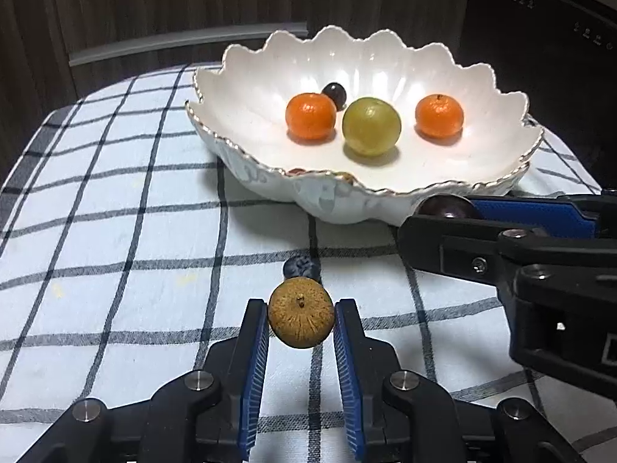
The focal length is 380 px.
**Question:** Looking at the white scalloped bowl at <238, 112>, would the brown rough-skinned fruit at <299, 307> have to come closer to the camera or go farther from it to end up there?
Options: closer | farther
**Answer:** farther

**Question:** depth relative to the camera, the brown rough-skinned fruit at <299, 307> vs the green fruit at <370, 123>: farther or closer?
Options: closer | farther
**Answer:** closer

**Question:** In the photo, is the white scalloped bowl at <238, 112> further right or further left than the cloth at <120, 252>?
Options: right | left
**Answer:** right

**Question:** Pick the white scalloped bowl at <238, 112> as your reference: is the green fruit at <370, 123> to the left or to the right in the frame?
Options: left | right
**Answer:** right

**Question:** Is the brown rough-skinned fruit at <299, 307> narrow enough for the jaws at an opening of 0.03 m?
Options: Yes | No
**Answer:** Yes

**Question:** Taking the brown rough-skinned fruit at <299, 307> as the reference, is the cloth at <120, 252> farther or closer from the camera's point of view?
Options: closer | farther
**Answer:** farther

**Question:** Is the green fruit at <370, 123> under 0.07 m across?
Options: Yes | No
**Answer:** Yes

